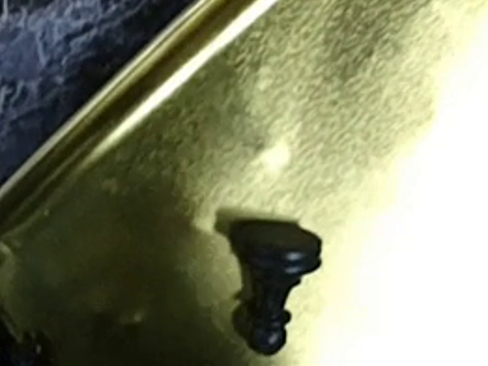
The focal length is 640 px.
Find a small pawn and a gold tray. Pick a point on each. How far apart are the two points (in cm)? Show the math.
Small pawn: pixel (277, 253), depth ≈ 11.3 cm
Gold tray: pixel (460, 75), depth ≈ 11.6 cm
Difference in the image plane ≈ 5.1 cm
Depth difference = 11.6 - 11.3 = 0.3 cm
Total distance = sqrt(difference in the image plane^2 + depth difference^2) = sqrt(5.1^2 + 0.3^2) = 5.1 cm
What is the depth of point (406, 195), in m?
0.118
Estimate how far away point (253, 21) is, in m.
0.117
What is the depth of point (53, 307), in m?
0.122
